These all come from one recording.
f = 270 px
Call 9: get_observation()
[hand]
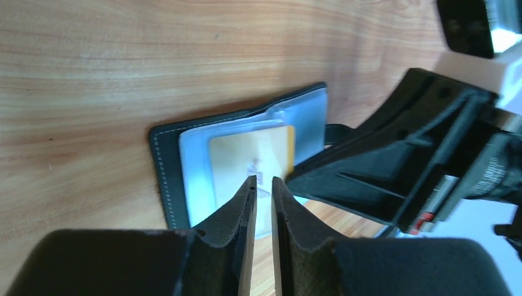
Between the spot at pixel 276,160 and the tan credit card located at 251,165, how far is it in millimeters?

18 mm

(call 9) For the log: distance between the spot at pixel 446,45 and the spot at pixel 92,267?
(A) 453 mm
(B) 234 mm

B

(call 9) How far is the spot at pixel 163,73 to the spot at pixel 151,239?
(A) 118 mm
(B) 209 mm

A

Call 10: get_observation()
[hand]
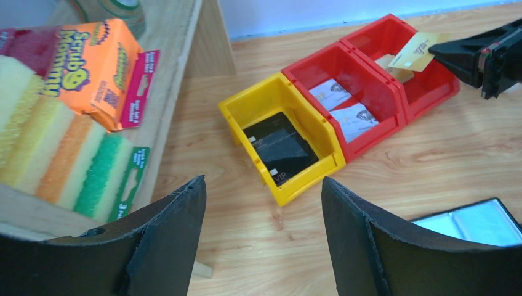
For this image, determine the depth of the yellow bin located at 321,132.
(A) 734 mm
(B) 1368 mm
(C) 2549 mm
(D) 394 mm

D

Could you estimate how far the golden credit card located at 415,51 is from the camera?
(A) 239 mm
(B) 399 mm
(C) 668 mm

B

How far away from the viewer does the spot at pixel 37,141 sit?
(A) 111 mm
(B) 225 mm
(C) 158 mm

C

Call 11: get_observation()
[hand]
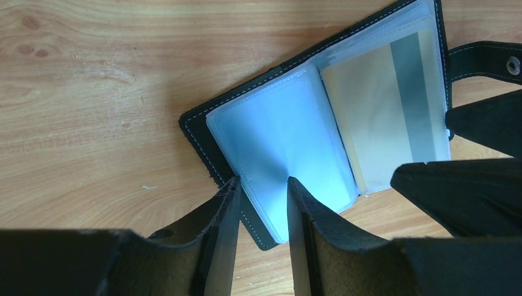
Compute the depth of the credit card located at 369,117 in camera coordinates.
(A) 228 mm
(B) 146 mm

B

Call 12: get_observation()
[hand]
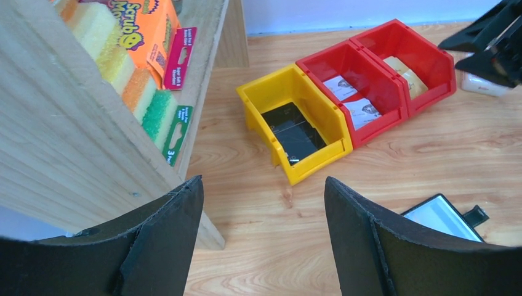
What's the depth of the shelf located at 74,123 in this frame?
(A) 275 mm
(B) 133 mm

B

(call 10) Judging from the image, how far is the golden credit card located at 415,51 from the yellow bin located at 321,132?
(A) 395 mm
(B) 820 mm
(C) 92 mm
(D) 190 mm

D

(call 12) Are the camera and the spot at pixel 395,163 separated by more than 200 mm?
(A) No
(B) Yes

B

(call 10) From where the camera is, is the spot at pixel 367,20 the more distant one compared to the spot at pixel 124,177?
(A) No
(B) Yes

B

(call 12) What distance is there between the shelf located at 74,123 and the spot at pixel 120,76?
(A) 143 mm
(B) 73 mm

B

